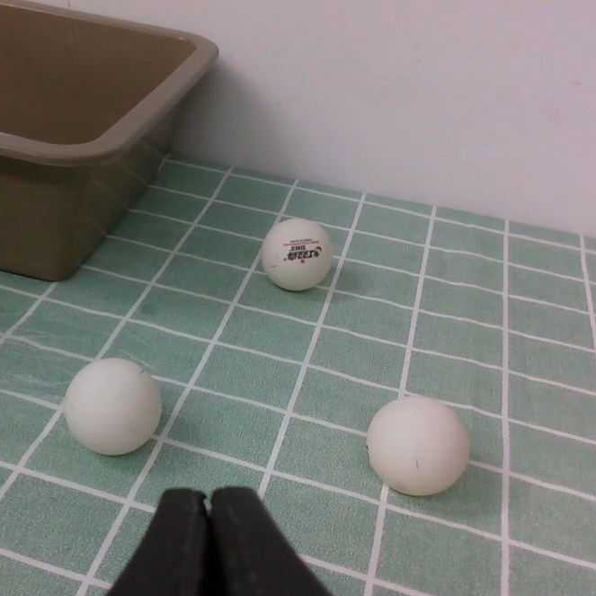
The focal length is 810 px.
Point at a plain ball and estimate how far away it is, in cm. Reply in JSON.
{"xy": [417, 445], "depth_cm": 32.3}
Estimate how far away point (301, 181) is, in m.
0.592
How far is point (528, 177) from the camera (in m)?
0.549
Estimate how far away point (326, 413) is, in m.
0.381
